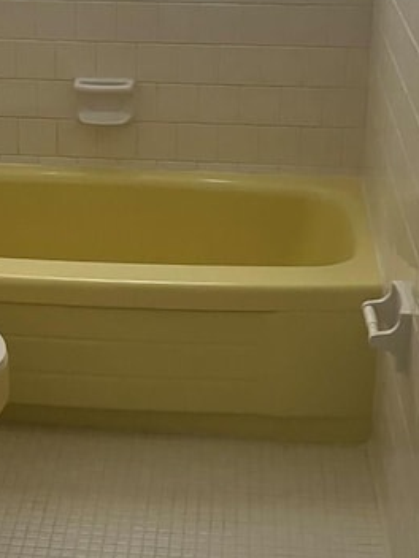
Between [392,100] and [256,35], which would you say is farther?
[256,35]

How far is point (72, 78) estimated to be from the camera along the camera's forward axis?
3.48 meters

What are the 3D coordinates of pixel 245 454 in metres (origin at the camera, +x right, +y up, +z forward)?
(0.08, -0.42, 3.06)

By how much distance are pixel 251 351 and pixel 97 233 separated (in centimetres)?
78

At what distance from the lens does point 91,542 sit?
269 centimetres

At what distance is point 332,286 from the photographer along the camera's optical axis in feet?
9.65

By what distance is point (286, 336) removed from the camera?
2987 millimetres

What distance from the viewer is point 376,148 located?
319cm

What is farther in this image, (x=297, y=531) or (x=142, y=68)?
(x=142, y=68)

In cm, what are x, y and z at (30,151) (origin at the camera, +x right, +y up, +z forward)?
(-52, 37, 357)

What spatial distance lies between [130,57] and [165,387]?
985mm

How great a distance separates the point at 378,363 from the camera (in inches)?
117

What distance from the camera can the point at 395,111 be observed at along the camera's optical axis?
2.82 m

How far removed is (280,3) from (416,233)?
118cm

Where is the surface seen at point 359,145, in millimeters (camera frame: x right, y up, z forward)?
(422, 380, 3526)

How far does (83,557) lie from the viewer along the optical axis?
2642mm

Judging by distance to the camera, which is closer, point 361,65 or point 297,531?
point 297,531

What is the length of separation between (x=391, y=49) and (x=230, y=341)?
792 millimetres

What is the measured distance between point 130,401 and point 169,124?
88 centimetres

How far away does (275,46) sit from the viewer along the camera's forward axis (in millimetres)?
3431

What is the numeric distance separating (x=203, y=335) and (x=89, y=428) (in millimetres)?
402
